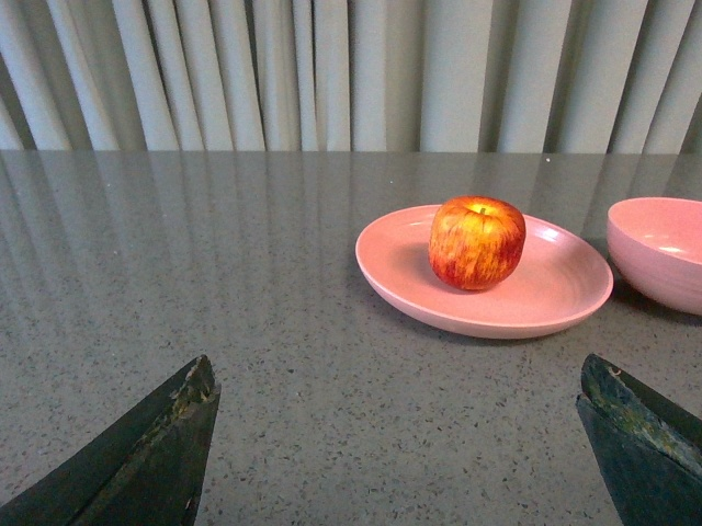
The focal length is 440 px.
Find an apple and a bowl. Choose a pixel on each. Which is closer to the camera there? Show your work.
Apple: pixel (478, 230), depth ≈ 30.1 cm
Bowl: pixel (654, 232), depth ≈ 37.9 cm
Depths: 30.1 < 37.9
Closer to the camera: apple
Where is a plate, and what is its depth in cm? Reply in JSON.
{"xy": [562, 279], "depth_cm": 35.2}
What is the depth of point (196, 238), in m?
0.432
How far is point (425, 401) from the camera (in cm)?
24.4
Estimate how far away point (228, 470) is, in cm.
20.6
